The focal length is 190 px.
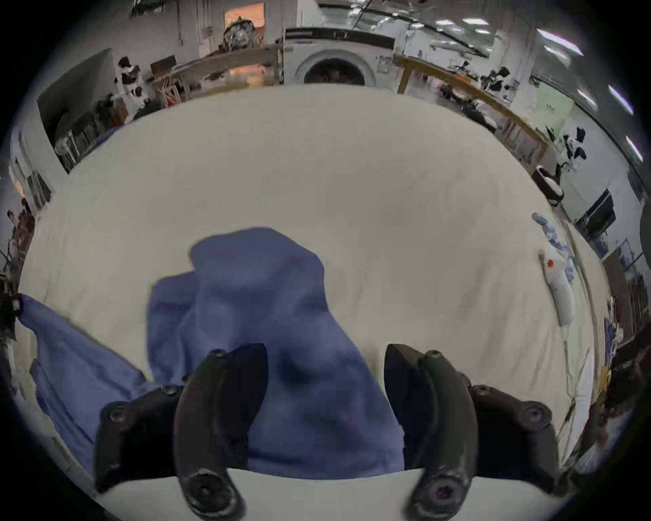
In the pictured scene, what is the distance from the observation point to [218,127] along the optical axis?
279 millimetres

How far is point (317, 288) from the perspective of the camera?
145 mm

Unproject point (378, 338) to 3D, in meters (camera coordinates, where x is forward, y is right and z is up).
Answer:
(0.132, 0.040, -0.057)

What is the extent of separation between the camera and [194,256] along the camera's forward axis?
152 millimetres

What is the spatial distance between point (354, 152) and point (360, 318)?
0.721ft

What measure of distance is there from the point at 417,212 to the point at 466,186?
0.141m

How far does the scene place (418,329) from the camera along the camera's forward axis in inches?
5.34

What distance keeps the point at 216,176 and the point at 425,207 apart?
0.845 ft

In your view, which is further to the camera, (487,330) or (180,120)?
(180,120)

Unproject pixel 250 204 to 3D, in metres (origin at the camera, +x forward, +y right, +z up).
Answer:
(0.184, -0.078, 0.058)

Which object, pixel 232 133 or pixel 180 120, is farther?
pixel 180 120

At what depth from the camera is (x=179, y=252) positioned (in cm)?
15.3

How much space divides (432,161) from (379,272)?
9.11 inches

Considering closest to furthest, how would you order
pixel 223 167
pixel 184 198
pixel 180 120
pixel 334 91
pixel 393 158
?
pixel 184 198 < pixel 223 167 < pixel 393 158 < pixel 180 120 < pixel 334 91

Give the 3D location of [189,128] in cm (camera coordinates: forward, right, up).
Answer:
(29.3, -30.6, 29.8)

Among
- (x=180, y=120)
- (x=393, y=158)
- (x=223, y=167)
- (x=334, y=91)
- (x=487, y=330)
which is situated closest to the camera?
(x=487, y=330)

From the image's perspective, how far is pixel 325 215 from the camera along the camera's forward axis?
0.182 m

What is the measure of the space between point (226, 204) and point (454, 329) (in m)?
0.251

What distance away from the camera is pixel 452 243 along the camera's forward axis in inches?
7.00

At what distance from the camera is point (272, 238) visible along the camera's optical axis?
0.535 ft

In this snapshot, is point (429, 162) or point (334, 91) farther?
point (334, 91)

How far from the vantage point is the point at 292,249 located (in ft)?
0.519

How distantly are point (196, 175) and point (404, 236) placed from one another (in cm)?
26.6
